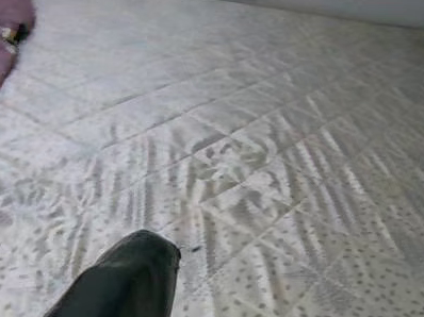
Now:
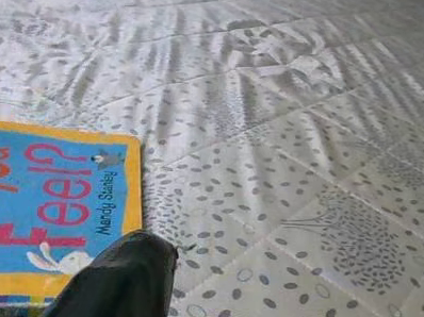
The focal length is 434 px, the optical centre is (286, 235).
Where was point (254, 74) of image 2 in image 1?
[214, 209]
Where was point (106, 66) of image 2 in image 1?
[94, 230]
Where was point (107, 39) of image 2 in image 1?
[92, 197]
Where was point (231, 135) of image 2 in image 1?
[197, 287]
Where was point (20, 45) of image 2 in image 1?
[26, 222]
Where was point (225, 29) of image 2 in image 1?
[189, 153]
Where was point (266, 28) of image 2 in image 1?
[226, 140]
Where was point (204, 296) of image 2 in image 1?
out of view
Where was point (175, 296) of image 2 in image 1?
out of view
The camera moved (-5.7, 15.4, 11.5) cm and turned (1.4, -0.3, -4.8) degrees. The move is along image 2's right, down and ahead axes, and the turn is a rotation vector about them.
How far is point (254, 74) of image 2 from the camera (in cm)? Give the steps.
Match in image 1: (214, 209)
Lens distortion: small
Corrected for the turn = (214, 209) rotated by (-1.4, 0.3, 4.8) degrees = (218, 214)
Disparity in y = 214 - 74 = 140 px
Pixels from centre = 214 - 235 = -21 px
Depth = (focal length * move down - pixels from centre * move ahead) / disparity = (434 * 15.4 - (-21) * 11.5) / 140 = (6683.6 - (-241.5)) / 140 = 6925.1 / 140 = 49.5 cm
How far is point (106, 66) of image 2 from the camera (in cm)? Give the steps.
Match in image 1: (94, 230)
Lens distortion: small
Corrected for the turn = (94, 230) rotated by (-1.4, 0.3, 4.8) degrees = (97, 225)
Disparity in y = 225 - 66 = 159 px
Pixels from centre = 225 - 235 = -10 px
Depth = (focal length * move down - pixels from centre * move ahead) / disparity = (434 * 15.4 - (-10) * 11.5) / 159 = (6683.6 - (-115)) / 159 = 6798.6 / 159 = 42.8 cm
